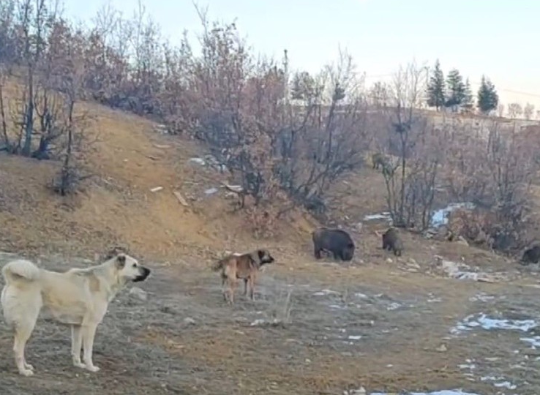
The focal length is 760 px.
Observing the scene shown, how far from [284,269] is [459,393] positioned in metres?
8.57

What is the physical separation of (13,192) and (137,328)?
340 inches

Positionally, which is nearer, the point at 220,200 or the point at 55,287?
the point at 55,287

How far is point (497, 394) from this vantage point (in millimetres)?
7253

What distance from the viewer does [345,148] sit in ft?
76.6

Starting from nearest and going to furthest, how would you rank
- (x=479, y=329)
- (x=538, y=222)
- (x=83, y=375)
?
(x=83, y=375) → (x=479, y=329) → (x=538, y=222)

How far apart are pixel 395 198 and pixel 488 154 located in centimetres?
371

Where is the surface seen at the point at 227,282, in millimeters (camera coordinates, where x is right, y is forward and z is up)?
(-650, 11483, -1295)

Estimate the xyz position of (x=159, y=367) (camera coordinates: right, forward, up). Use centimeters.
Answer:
(-106, 727, -164)

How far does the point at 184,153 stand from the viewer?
2294cm

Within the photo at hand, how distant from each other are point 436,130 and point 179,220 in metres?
12.4

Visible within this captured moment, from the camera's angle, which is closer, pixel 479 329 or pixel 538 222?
pixel 479 329

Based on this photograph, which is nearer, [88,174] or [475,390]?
[475,390]

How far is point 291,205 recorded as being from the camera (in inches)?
818

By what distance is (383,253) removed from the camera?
64.5 feet

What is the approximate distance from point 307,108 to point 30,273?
16884mm

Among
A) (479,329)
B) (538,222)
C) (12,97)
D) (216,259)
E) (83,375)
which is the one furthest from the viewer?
(538,222)

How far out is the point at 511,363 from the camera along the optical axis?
8.57 metres

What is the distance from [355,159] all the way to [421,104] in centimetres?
404

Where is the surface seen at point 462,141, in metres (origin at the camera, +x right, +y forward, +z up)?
(6.86, 26.86, 1.99)

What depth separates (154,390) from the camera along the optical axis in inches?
254

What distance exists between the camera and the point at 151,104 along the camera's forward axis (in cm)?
2689

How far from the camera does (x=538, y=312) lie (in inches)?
486
